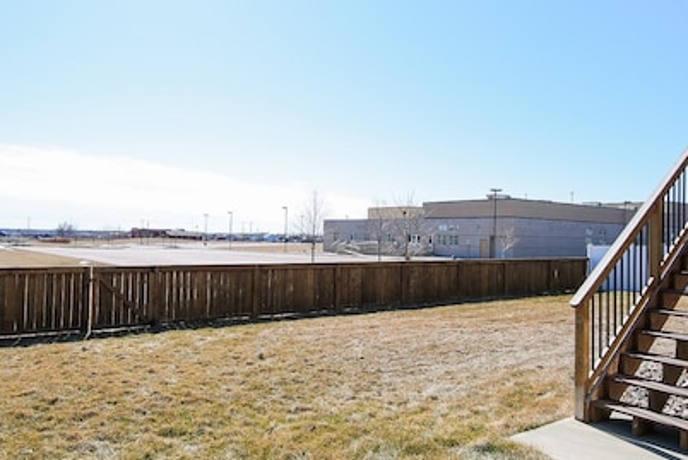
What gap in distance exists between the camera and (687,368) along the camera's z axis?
4319 millimetres

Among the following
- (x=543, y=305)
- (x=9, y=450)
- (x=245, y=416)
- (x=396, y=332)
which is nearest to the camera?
(x=9, y=450)

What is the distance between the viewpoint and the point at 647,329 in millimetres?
4930

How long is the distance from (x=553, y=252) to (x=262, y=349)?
1621 inches

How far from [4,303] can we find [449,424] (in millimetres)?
7179

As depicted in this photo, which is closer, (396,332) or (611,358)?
(611,358)

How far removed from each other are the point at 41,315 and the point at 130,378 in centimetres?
364

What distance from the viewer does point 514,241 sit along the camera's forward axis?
135 ft

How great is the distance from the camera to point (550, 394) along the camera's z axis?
5524 millimetres

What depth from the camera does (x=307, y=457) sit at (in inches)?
155

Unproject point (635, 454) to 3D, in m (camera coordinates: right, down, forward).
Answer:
(2.04, 1.56, 3.92)

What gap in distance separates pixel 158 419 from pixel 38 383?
6.50 feet

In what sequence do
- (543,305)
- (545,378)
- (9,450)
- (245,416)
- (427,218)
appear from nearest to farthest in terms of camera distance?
(9,450) < (245,416) < (545,378) < (543,305) < (427,218)

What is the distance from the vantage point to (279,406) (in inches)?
205

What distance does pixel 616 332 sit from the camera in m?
4.83

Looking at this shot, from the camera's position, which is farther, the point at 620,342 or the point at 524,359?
the point at 524,359

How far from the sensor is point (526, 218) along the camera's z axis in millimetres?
42729

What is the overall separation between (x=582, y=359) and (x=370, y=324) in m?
5.95

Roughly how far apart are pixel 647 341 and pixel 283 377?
12.0 feet

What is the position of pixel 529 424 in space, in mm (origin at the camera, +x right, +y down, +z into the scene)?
(1509, 1581, 4579)

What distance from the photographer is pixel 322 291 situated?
39.2 ft

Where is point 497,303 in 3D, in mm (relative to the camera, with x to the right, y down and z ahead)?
(3729, 1788, 13707)

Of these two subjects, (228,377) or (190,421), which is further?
(228,377)
